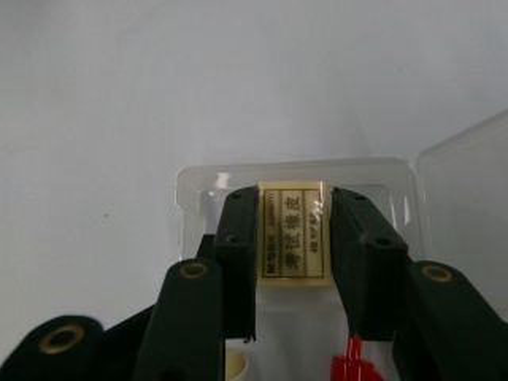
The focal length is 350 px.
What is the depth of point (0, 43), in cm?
16.1
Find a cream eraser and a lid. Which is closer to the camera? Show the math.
Cream eraser: pixel (294, 202), depth ≈ 9.1 cm
Lid: pixel (507, 178), depth ≈ 11.9 cm
Compare the depths: 9.1 < 11.9
Closer: cream eraser
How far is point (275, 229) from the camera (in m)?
0.09
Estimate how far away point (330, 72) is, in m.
0.14
